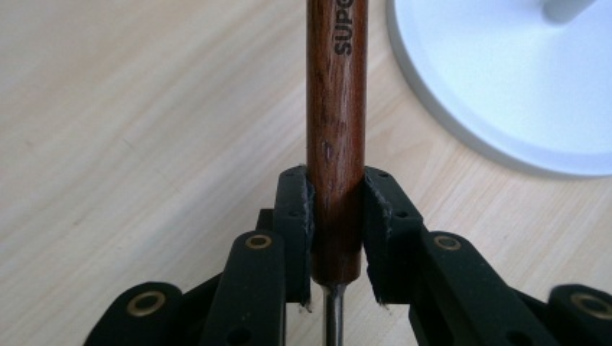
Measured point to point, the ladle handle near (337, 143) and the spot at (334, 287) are 44 millimeters apart.
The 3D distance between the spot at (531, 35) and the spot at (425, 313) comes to 202 millimeters.
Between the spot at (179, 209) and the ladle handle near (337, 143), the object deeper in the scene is the spot at (179, 209).
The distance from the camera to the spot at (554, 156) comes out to 174 millimeters.
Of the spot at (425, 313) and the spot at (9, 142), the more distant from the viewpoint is the spot at (9, 142).
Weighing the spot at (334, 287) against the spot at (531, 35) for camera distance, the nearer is the spot at (334, 287).
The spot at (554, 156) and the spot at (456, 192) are 58 millimeters apart.
